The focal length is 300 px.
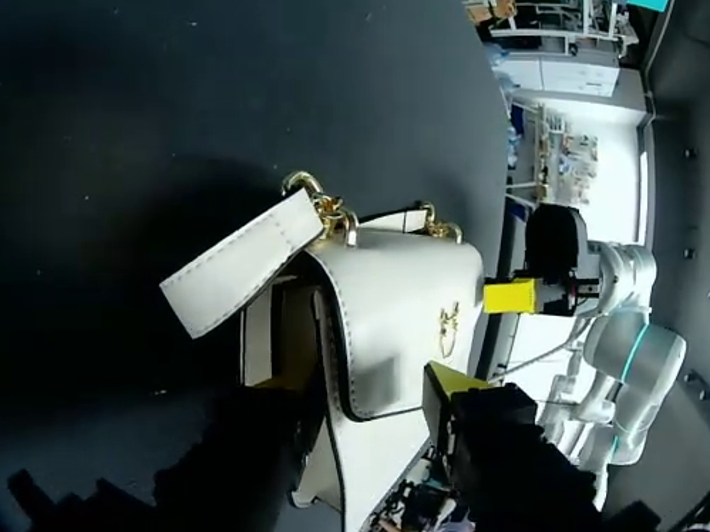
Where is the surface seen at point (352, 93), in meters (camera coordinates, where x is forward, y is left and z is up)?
(0.154, 0.003, 0.100)

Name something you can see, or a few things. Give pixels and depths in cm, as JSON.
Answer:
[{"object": "bag", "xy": [396, 306], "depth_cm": 12.0}]

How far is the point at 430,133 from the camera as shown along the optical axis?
24.8 centimetres

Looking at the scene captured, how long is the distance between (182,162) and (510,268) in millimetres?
1087

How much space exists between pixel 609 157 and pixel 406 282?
510.4cm

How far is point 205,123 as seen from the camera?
0.301 feet

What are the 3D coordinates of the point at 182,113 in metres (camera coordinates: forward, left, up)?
(0.083, 0.061, 0.053)

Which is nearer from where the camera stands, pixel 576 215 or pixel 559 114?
pixel 576 215

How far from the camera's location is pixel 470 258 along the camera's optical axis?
0.706 feet

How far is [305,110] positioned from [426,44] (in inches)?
7.13

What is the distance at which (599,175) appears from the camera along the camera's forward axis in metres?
3.268

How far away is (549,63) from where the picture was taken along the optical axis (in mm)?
2385

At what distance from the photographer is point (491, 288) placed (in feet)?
0.775

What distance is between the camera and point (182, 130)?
0.085 m

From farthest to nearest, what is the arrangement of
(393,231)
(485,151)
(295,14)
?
(485,151) → (393,231) → (295,14)

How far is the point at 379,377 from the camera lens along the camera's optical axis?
0.351ft

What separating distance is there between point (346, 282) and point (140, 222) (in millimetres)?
74

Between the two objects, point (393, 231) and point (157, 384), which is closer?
point (157, 384)
